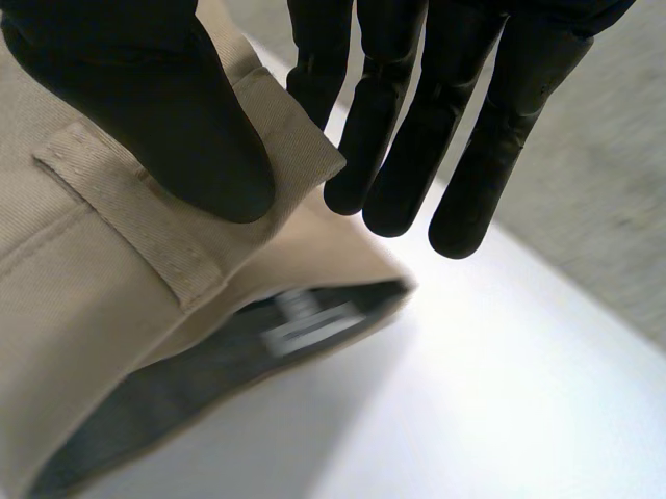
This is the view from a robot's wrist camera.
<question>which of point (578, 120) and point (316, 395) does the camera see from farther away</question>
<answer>Point (578, 120).</answer>
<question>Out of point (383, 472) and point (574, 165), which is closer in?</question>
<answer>The closer one is point (383, 472).</answer>
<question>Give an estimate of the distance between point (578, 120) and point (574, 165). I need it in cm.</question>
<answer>About 6.1 cm apart.</answer>
